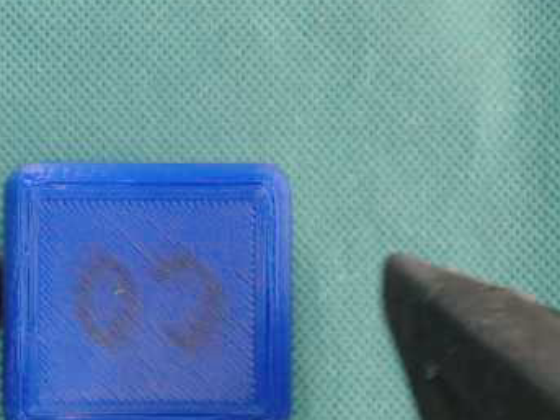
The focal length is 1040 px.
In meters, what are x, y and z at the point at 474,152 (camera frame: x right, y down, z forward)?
(0.035, -0.010, 0.190)

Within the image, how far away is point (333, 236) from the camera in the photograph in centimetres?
18.6

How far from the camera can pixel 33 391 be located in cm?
13.5

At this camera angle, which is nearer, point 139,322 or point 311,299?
point 139,322

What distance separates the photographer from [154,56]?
0.606 feet

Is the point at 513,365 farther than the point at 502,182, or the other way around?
the point at 502,182

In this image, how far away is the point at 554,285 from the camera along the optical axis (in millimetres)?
189

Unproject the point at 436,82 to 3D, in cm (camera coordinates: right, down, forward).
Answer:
(2.8, -2.3, 19.0)

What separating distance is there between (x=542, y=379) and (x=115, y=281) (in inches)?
2.25

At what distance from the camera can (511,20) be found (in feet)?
0.63

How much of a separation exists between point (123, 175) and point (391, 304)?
49 millimetres

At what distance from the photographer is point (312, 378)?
18.3cm

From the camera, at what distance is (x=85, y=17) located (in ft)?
0.60

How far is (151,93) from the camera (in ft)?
0.60

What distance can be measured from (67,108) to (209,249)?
0.184 ft

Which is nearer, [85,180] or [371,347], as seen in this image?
[85,180]

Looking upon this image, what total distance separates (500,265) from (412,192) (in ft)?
0.07

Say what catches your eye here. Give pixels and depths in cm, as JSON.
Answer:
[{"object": "blue block", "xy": [147, 299], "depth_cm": 13.8}]
